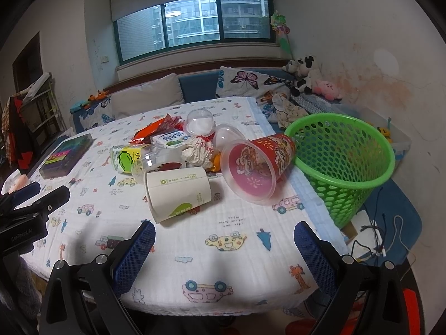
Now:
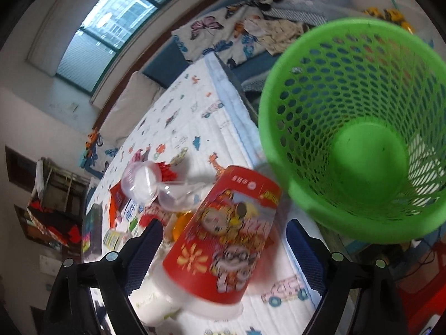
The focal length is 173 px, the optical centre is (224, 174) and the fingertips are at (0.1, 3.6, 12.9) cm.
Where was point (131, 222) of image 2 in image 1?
[170, 141]
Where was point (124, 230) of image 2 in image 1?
[163, 143]
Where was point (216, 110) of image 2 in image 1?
[253, 124]
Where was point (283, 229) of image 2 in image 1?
[289, 176]
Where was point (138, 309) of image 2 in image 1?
[160, 186]
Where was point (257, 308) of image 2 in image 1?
[268, 213]
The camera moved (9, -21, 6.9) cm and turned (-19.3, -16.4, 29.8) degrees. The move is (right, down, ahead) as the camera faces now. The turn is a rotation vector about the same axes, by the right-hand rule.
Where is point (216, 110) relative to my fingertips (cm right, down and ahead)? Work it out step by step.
Match in image 1: (253, 124)
Lens distortion: small
Corrected for the turn = (253, 124) rotated by (19.3, 16.4, -29.8) degrees = (261, 20)
Parallax in y = 20 − 110 = -90 px
Pixels from centre = 20 − 174 = -154 px
Depth = (focal length × move down − pixels from centre × move ahead) ÷ parallax = (173 × (-21) − (-154) × 6.9) ÷ (-90) = (-3633 − (-1062.6)) ÷ (-90) = -2570.4 ÷ (-90) = 28.6 cm
Right of the camera ≈ -1.4 cm
Down from the camera ≈ -11.0 cm
Offset = (right, down, depth) − fingertips = (-1.4, -11.0, 28.6) − (0.1, 3.6, 12.9) = (-1.5, -14.6, 15.7) cm
Between the fingers? no
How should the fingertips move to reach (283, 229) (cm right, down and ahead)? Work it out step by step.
Match in image 1: (289, 176)
Lens distortion: small
Corrected for the turn = (289, 176) rotated by (19.3, 16.4, -29.8) degrees = (335, 55)
Parallax in y = 55 − 229 = -174 px
Pixels from centre = 55 − 174 = -119 px
Depth = (focal length × move down − pixels from centre × move ahead) ÷ parallax = (173 × (-21) − (-119) × 6.9) ÷ (-174) = (-3633 − (-821.1)) ÷ (-174) = -2811.9 ÷ (-174) = 16.2 cm
Right of the camera ≈ 5.9 cm
Down from the camera ≈ 5.6 cm
Offset = (right, down, depth) − fingertips = (5.9, 5.6, 16.2) − (0.1, 3.6, 12.9) = (5.8, 2.0, 3.3) cm
Between the fingers? no
